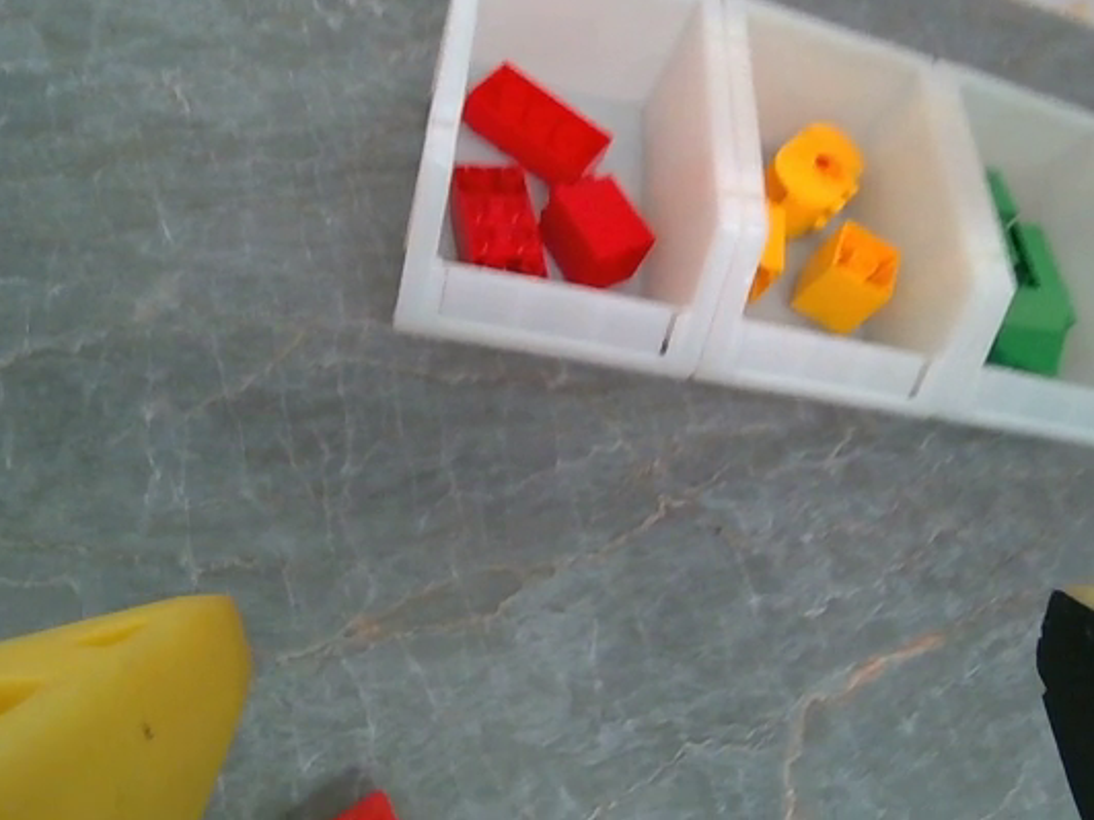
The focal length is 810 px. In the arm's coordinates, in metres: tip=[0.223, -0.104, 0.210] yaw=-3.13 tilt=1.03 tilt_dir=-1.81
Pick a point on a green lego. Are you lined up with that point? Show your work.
Green lego: pixel (1029, 344)
Going straight down, the gripper lands at: (406, 740)
Error right in the image ~ 0.276 m
Error up in the image ~ 0.180 m
Image right, in the arm's axes = (cos(yaw), sin(yaw)) = (cos(-3.13), sin(-3.13)) = (-1.000, -0.012)
Image up, in the arm's axes = (-sin(yaw), cos(yaw)) = (0.012, -1.000)
Move = error right * image right + error up * image up = 0.276 * (-1.000, -0.012) + 0.180 * (0.012, -1.000) = (-0.274, -0.183) m
Goal = tip + move = (0.223, -0.104) + (-0.274, -0.183) = (-0.051, -0.287) m
Distance to move = sqrt((-0.274)**2 + (-0.183)**2) = 0.329 m
Lined up (within 0.02 m)? 0.329 >= 0.02, so no
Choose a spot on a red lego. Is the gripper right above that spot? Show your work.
Red lego: pixel (511, 112)
Going straight down, the gripper lands at: (406, 740)
Error right in the image ~ 0.011 m
Error up in the image ~ 0.259 m
Image right, in the arm's axes = (cos(yaw), sin(yaw)) = (cos(-3.13), sin(-3.13)) = (-1.000, -0.012)
Image up, in the arm's axes = (-sin(yaw), cos(yaw)) = (0.012, -1.000)
Move = error right * image right + error up * image up = 0.011 * (-1.000, -0.012) + 0.259 * (0.012, -1.000) = (-0.008, -0.259) m
Goal = tip + move = (0.223, -0.104) + (-0.008, -0.259) = (0.215, -0.363) m
Distance to move = sqrt((-0.008)**2 + (-0.259)**2) = 0.259 m
Lined up (within 0.02 m)? 0.259 >= 0.02, so no
